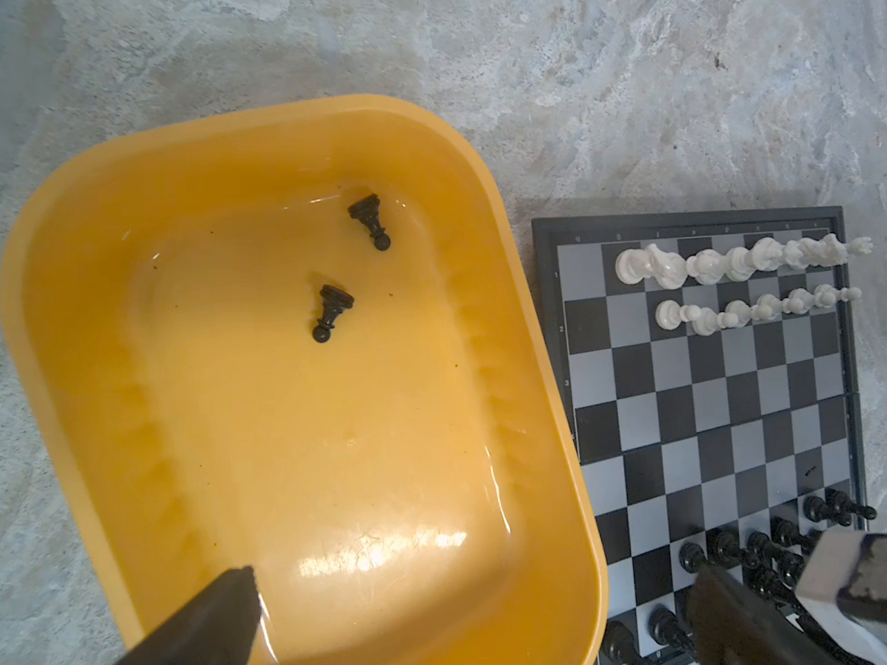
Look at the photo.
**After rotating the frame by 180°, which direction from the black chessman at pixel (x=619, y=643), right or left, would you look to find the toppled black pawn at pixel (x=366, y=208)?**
right

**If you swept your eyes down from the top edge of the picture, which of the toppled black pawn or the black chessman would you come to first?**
the toppled black pawn

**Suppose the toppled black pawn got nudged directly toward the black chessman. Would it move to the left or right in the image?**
right

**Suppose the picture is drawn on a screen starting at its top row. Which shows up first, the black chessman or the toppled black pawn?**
the toppled black pawn

